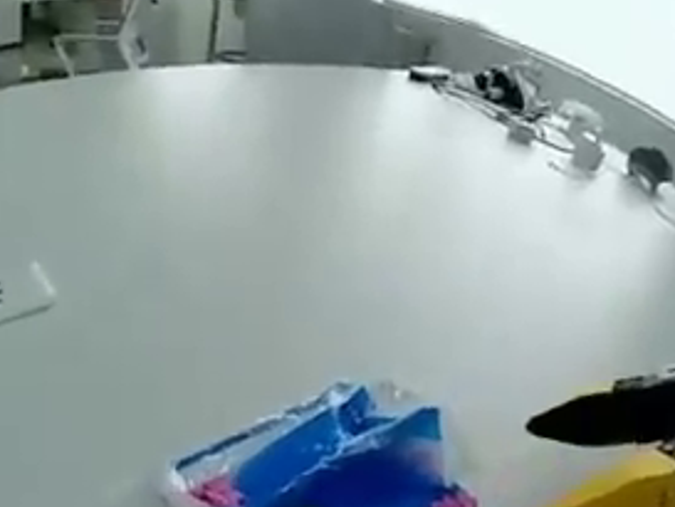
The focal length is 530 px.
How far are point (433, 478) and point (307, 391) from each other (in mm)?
90

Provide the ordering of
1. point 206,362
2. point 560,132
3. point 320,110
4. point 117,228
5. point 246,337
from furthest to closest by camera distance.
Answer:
point 560,132 > point 320,110 > point 117,228 > point 246,337 > point 206,362

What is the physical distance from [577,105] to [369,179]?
3.671 ft

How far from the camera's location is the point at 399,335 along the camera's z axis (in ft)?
1.193

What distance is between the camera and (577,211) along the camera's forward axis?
735 millimetres

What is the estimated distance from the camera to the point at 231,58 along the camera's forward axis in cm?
294.1

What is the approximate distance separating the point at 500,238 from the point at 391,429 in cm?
35.9

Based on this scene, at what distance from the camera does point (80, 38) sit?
2295 mm

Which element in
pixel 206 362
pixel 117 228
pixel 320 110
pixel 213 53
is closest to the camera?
pixel 206 362

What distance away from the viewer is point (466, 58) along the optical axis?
2.200m

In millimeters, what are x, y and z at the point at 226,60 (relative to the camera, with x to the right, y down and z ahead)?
(-603, -1173, 2942)

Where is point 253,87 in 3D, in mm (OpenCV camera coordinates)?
(-133, -291, 873)

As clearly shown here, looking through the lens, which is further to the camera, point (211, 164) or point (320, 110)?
point (320, 110)

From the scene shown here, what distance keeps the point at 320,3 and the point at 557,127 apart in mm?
1749

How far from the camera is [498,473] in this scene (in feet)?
0.911

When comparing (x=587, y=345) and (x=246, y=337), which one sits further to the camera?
(x=587, y=345)

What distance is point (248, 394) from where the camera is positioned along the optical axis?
282mm

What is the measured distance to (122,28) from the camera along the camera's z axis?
2.311 meters

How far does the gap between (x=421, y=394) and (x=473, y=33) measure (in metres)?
2.201

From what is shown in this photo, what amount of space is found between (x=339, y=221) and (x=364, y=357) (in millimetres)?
183

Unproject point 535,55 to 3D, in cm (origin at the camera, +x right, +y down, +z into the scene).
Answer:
(86.6, -85.0, 199.7)

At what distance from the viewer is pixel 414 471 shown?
248mm

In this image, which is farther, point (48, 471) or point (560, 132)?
point (560, 132)
